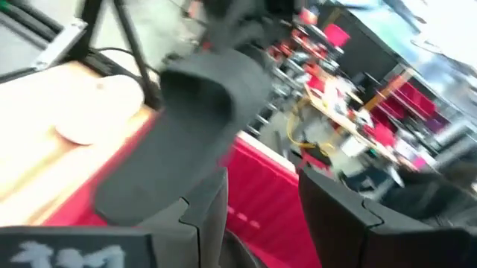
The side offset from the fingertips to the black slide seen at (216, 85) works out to 3.2 cm left.
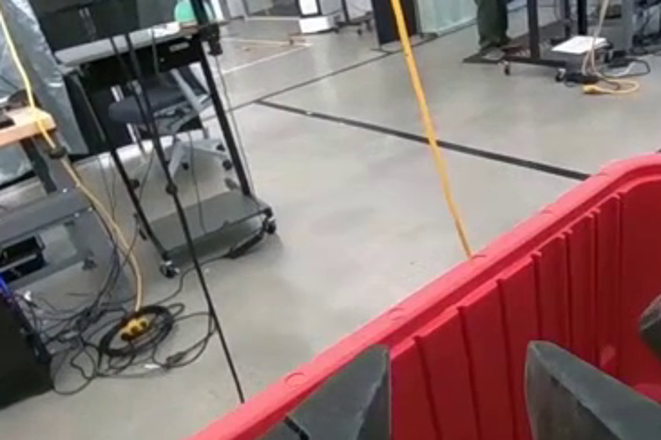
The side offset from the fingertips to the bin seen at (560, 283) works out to 9.3 cm right.
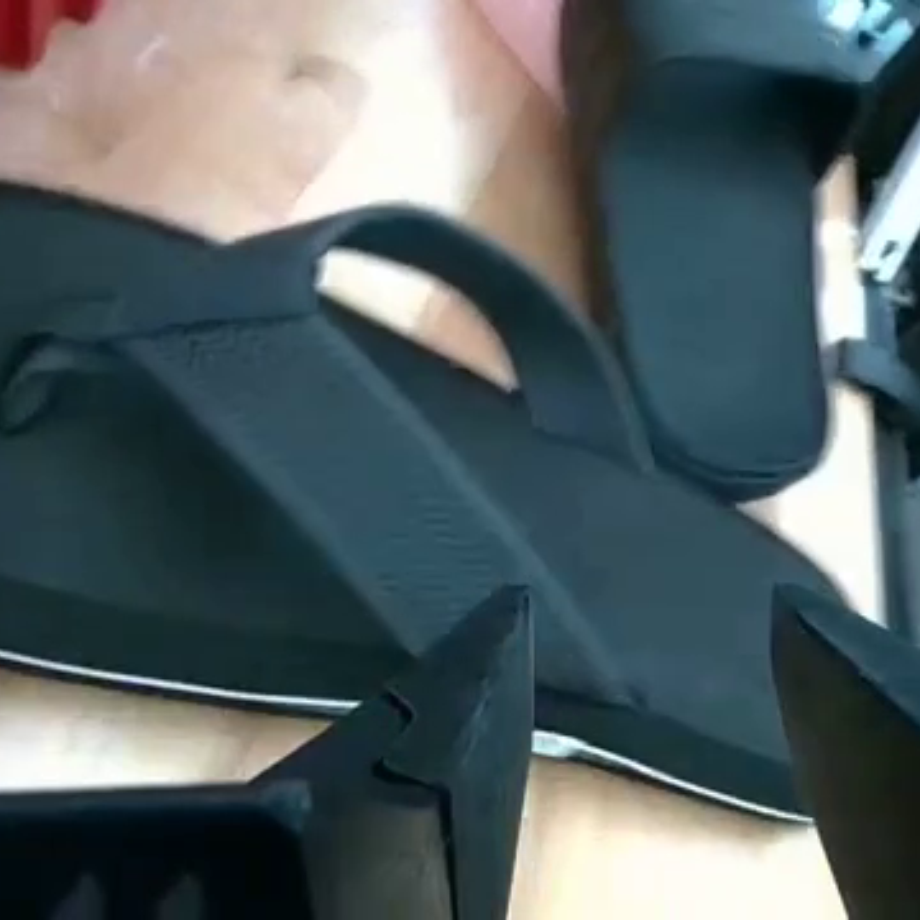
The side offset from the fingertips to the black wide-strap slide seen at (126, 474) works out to 10.0 cm left.
